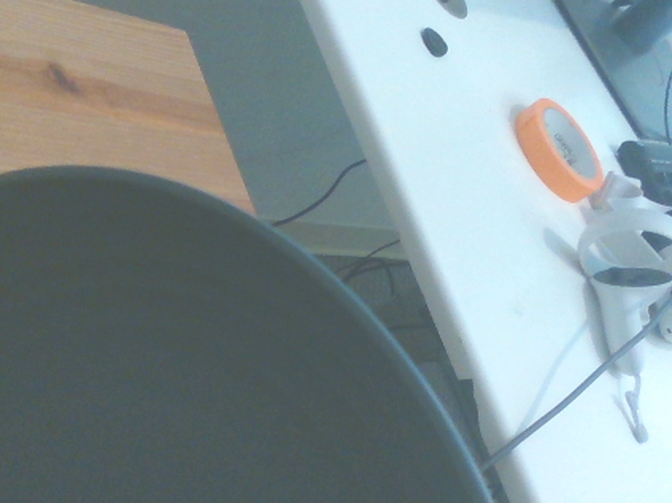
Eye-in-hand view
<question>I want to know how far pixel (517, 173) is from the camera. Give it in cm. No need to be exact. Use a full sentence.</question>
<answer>In this image, the depth of pixel (517, 173) is roughly 88 centimetres.</answer>
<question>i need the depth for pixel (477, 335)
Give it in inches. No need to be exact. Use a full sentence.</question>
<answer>The distance from the camera to pixel (477, 335) is 27 inches.</answer>
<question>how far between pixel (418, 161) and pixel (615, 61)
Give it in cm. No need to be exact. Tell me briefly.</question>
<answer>Straight-line distance, pixel (418, 161) to pixel (615, 61): 60 centimetres.</answer>
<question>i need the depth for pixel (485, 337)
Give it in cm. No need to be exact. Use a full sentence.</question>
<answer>The distance between the lens and pixel (485, 337) is 69 centimetres.</answer>
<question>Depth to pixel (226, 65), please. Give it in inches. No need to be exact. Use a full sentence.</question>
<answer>Relative to the camera, pixel (226, 65) sits at a depth of 48 inches.</answer>
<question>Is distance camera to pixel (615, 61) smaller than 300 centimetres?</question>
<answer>yes</answer>
